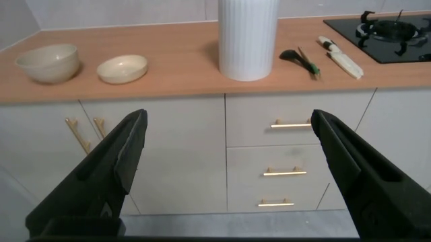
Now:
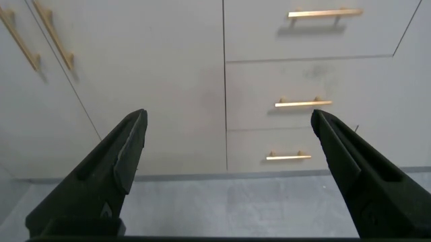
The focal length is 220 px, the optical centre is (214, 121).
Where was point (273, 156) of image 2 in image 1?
[264, 203]
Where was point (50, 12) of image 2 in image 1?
[103, 120]
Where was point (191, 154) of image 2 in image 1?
[199, 200]
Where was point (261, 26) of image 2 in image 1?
[252, 128]
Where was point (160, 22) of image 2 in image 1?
[180, 126]
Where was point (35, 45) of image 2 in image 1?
[87, 136]
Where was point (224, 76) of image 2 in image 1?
[226, 155]
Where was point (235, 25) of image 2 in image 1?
[234, 128]
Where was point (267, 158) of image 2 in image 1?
[259, 205]
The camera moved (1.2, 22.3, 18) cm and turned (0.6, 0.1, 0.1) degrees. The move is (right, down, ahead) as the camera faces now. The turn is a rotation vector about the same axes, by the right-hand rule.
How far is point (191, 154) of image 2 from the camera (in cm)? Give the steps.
In image 1: (199, 200)
Lens distortion: small
Corrected for the turn = (199, 200) rotated by (-0.6, -0.1, -0.1) degrees = (199, 203)
Disparity in y = 203 - 154 = 49 px
Pixels from centre = 203 - 121 = 82 px
Depth = (focal length * move down - pixels from centre * move ahead) / disparity = (220 * 22.3 - 82 * 18) / 49 = (4906 - 1476) / 49 = 3430 / 49 = 70.0 cm
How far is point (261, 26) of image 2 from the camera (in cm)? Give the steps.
In image 1: (252, 128)
Lens distortion: small
Corrected for the turn = (252, 128) rotated by (-0.6, -0.1, -0.1) degrees = (252, 130)
Disparity in y = 130 - 26 = 104 px
Pixels from centre = 130 - 121 = 9 px
Depth = (focal length * move down - pixels from centre * move ahead) / disparity = (220 * 22.3 - 9 * 18) / 104 = (4906 - 162) / 104 = 4744 / 104 = 45.6 cm
